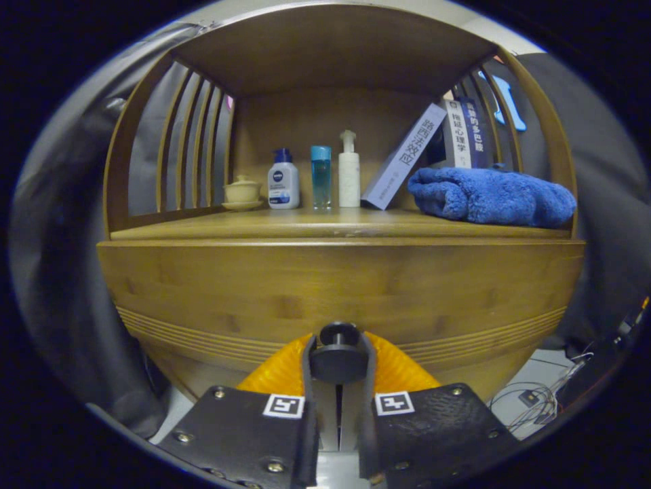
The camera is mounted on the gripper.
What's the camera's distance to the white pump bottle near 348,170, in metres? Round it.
About 0.43 m.
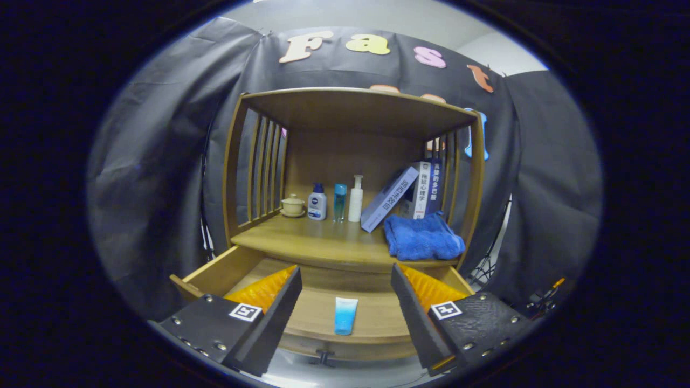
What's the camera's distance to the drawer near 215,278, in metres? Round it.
About 0.25 m.
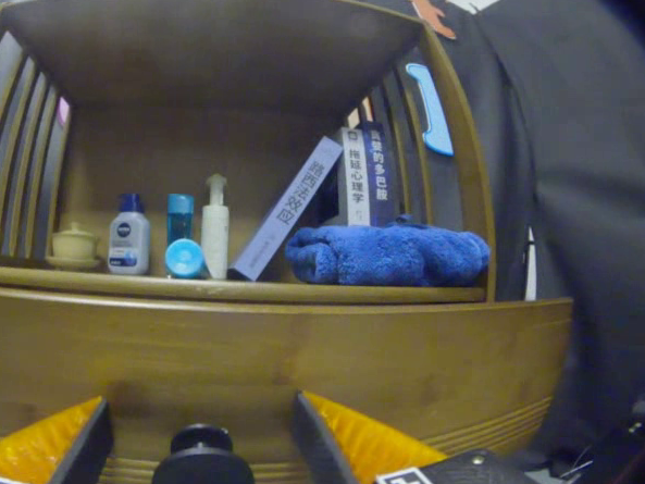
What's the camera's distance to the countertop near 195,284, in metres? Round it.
About 0.23 m.
